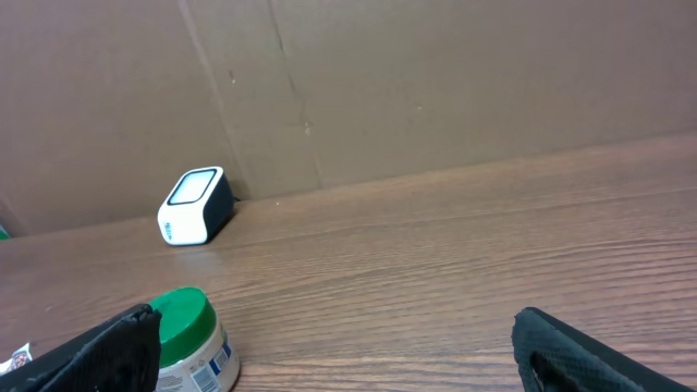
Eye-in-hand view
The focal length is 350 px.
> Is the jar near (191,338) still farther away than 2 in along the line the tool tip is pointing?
yes
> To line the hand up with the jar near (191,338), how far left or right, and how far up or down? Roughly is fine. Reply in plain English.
5 in left and 6 in down should do it.
